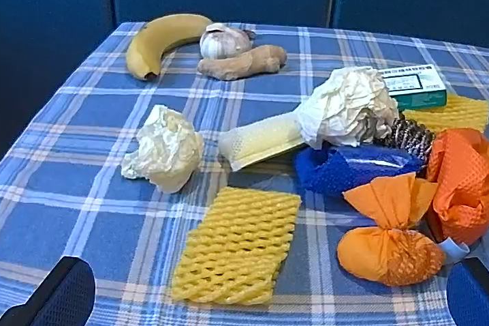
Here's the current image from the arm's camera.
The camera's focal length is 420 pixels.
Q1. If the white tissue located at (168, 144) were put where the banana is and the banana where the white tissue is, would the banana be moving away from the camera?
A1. no

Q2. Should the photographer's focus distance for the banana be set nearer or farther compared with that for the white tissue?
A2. farther

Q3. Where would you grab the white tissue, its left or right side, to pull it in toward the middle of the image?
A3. right

